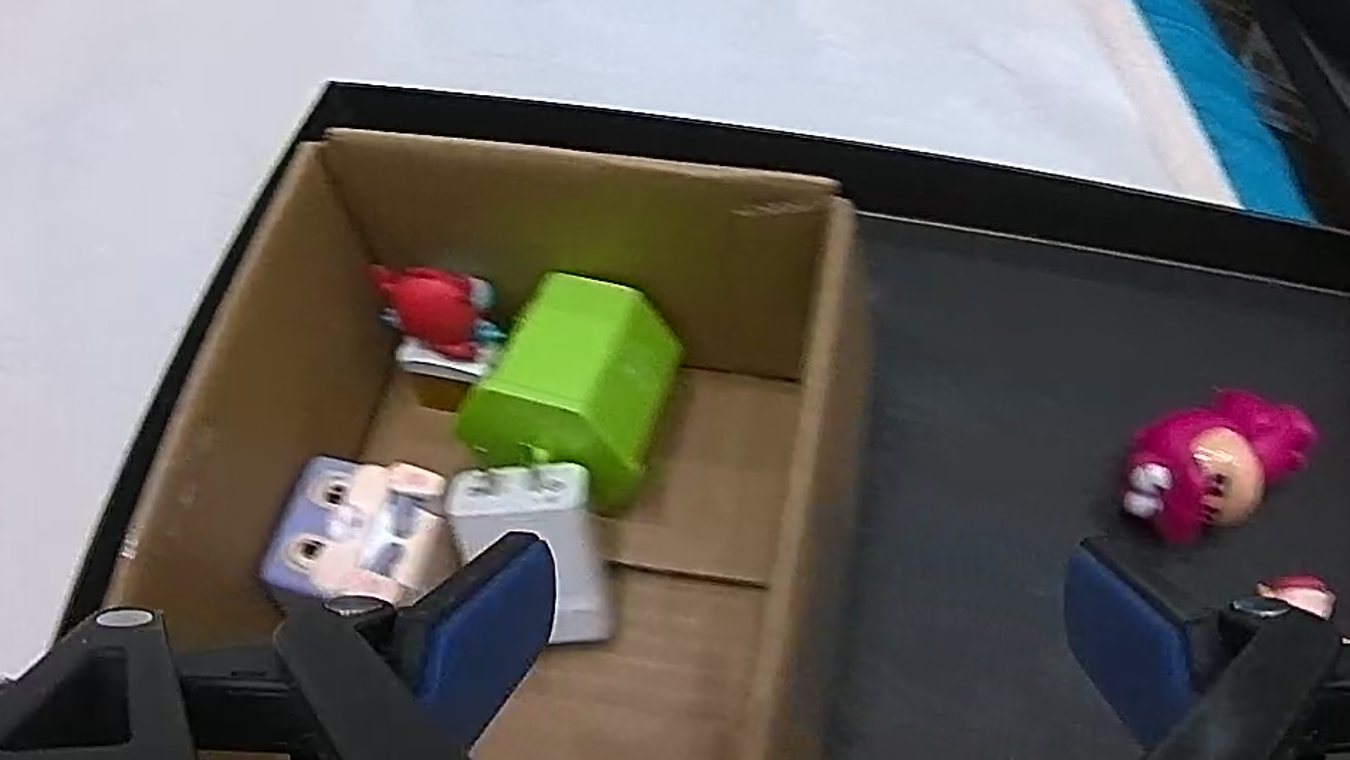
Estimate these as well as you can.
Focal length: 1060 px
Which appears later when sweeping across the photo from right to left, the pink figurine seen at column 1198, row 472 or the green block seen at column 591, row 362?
the green block

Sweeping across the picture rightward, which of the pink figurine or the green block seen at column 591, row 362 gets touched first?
the green block

